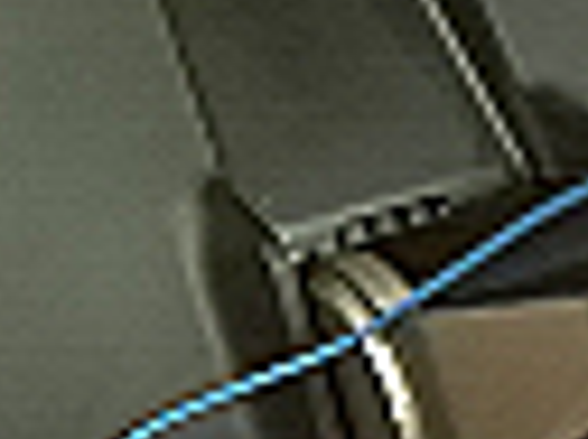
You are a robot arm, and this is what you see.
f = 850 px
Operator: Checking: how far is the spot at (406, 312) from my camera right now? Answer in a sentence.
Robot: The spot at (406, 312) has a depth from the camera of 35.3 cm.
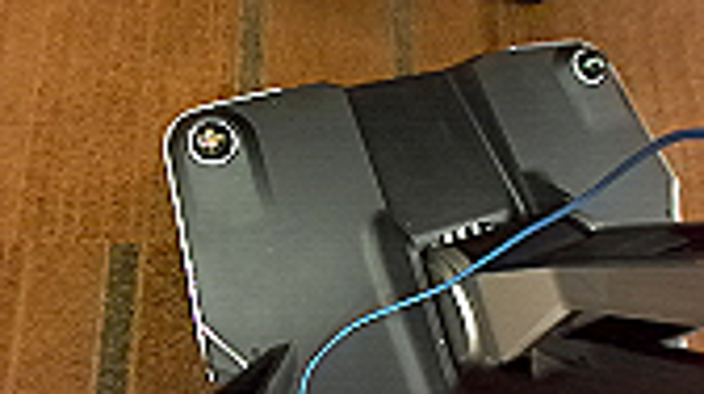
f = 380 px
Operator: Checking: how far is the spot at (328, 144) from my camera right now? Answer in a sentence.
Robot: The spot at (328, 144) has a depth from the camera of 45.2 cm.
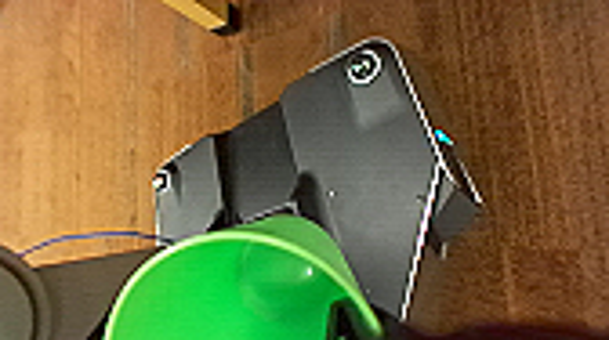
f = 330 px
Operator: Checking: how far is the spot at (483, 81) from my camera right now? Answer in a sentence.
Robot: The spot at (483, 81) has a depth from the camera of 68.9 cm.
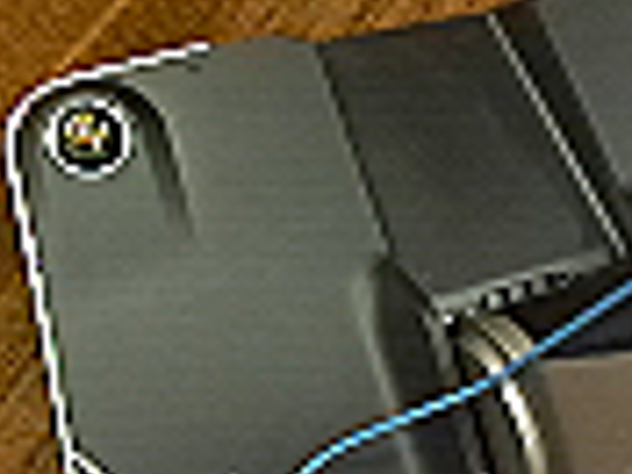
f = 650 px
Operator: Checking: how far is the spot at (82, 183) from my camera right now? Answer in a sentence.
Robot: The spot at (82, 183) has a depth from the camera of 43.1 cm.
